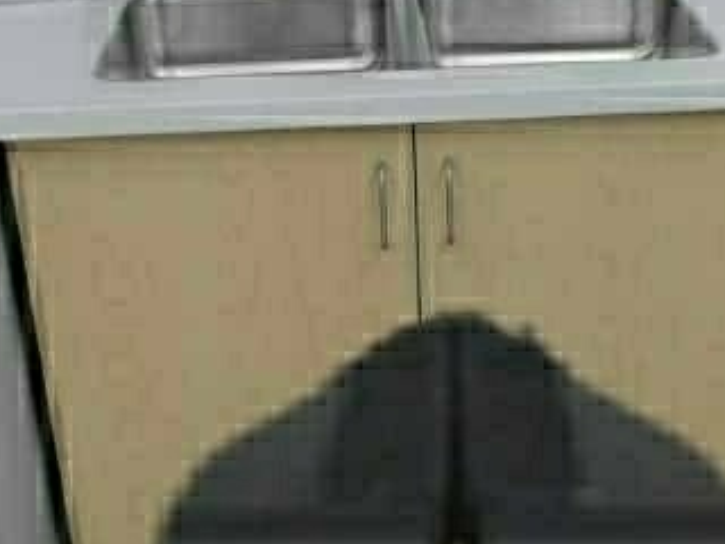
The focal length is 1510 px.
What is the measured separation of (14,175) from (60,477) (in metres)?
0.425

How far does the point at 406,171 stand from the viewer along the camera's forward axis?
1648mm

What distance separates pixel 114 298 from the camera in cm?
171.9

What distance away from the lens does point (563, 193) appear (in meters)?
1.653

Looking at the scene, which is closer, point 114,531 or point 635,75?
point 635,75

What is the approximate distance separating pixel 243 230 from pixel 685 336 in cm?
52.3

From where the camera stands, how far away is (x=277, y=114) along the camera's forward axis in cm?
158.0

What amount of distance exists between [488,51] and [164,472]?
0.689m

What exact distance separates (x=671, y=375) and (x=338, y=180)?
0.461 metres

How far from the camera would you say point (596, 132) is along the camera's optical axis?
5.305ft

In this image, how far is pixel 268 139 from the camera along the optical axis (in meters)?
1.626

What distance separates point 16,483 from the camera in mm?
1819

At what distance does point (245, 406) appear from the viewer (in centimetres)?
178.4

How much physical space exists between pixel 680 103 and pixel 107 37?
678 millimetres

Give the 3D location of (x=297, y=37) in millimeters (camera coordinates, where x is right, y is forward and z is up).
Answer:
(-84, 2004, 309)

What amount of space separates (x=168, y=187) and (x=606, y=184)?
0.476 metres

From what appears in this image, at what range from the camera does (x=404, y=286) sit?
171.4cm

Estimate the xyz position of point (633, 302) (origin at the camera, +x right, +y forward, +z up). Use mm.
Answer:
(311, 1715, -35)

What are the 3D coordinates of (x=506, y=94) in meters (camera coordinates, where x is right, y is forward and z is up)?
(0.151, 1.574, 0.186)
